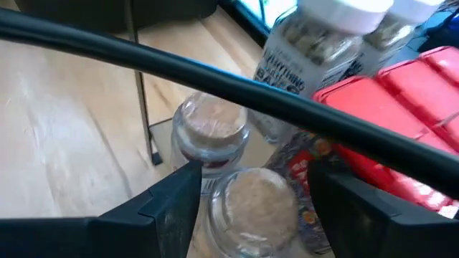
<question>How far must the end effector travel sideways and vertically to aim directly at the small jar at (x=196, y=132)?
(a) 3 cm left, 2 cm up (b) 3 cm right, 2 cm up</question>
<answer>(a) 3 cm left, 2 cm up</answer>
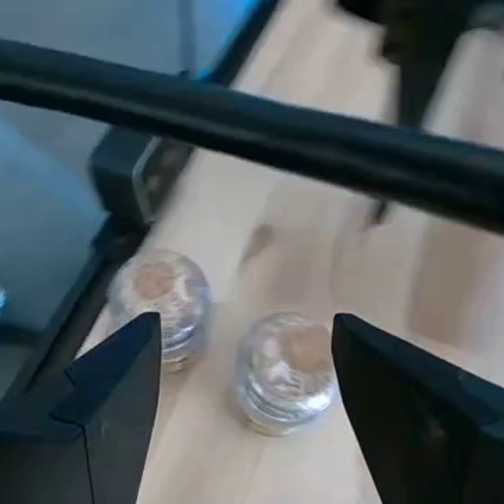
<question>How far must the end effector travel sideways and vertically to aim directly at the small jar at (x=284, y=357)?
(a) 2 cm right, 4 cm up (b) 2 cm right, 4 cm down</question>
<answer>(b) 2 cm right, 4 cm down</answer>
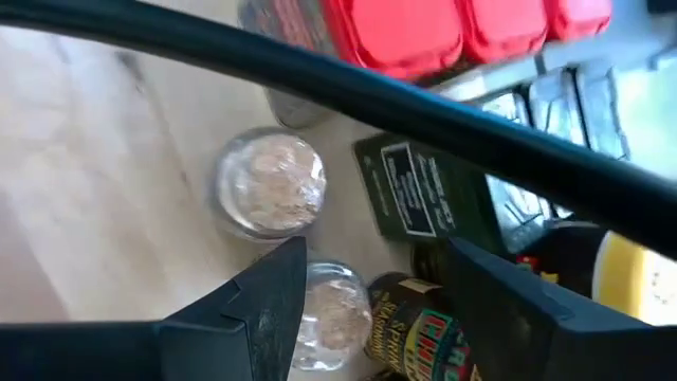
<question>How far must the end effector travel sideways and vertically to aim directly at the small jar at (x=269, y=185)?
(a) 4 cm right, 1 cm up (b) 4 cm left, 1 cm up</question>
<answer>(b) 4 cm left, 1 cm up</answer>
